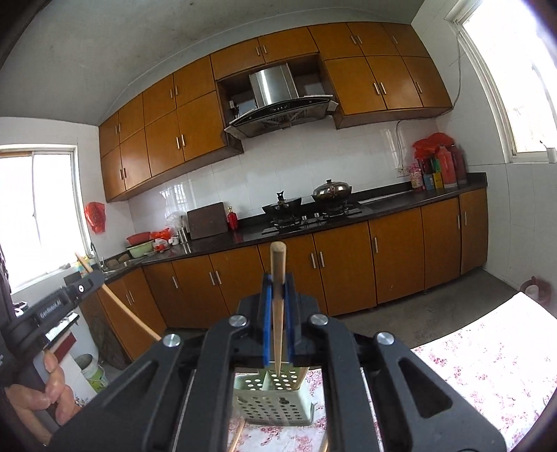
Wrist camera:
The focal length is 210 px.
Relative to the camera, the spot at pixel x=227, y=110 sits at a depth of 1.623 m.
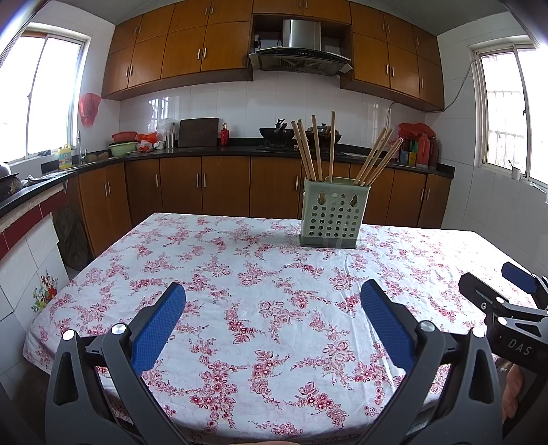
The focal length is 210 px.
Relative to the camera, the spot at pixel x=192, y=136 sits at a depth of 1.855 m.
